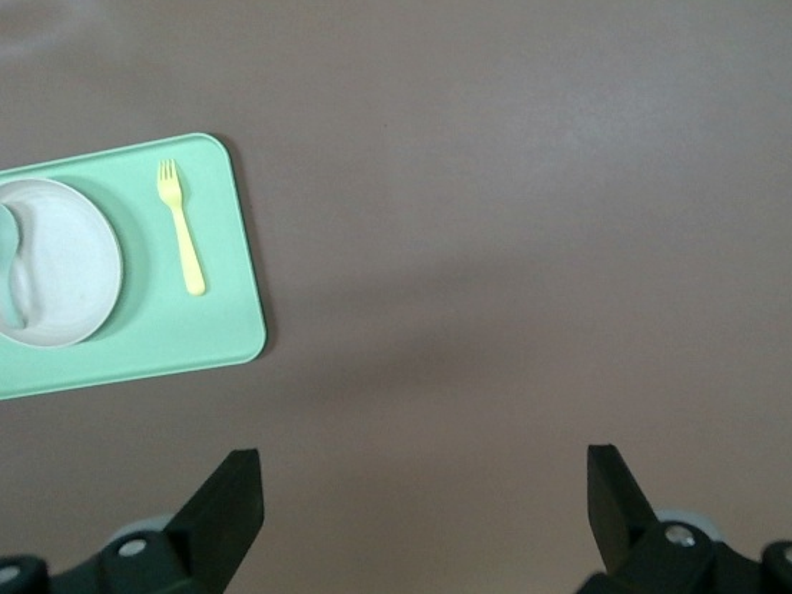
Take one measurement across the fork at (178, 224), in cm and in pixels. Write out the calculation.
True size ≈ 15.8 cm
Opposite edges: (162, 160), (196, 295)
Size in the image = √((196 − 162)² + (295 − 160)²) = 139 px
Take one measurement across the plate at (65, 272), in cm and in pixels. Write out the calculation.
True size ≈ 19.2 cm
Opposite edges: (61, 183), (61, 347)
Size in the image = 347 − 183 = 164 px
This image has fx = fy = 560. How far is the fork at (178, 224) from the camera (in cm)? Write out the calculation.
Depth = focal length × true size ÷ size in the image = 560 × 15.8 ÷ 139 = 63.7 cm
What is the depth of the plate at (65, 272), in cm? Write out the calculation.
Depth = focal length × true size ÷ size in the image = 560 × 19.2 ÷ 164 = 65.6 cm
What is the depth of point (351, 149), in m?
0.608
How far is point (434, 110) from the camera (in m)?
0.595
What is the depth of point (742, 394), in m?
0.602
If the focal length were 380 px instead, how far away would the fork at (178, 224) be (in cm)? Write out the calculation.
Depth = focal length × true size ÷ size in the image = 380 × 15.8 ÷ 139 = 43.2 cm
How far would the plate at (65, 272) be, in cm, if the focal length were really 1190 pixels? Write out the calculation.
Depth = focal length × true size ÷ size in the image = 1190 × 19.2 ÷ 164 = 139.3 cm
